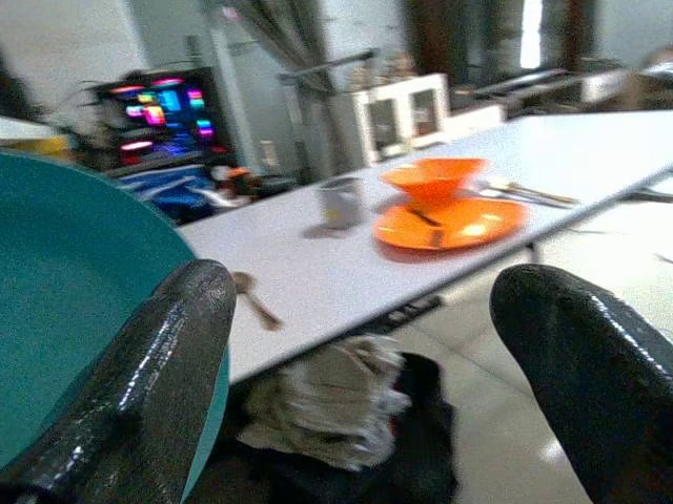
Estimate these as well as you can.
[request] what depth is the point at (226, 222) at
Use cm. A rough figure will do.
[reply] 92 cm
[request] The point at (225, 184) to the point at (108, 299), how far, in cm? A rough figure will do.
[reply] 94 cm
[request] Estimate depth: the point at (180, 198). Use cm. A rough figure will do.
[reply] 103 cm
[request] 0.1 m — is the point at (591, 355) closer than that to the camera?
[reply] Yep
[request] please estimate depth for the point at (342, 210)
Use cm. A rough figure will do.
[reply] 74 cm
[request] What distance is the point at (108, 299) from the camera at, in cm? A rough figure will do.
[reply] 21 cm
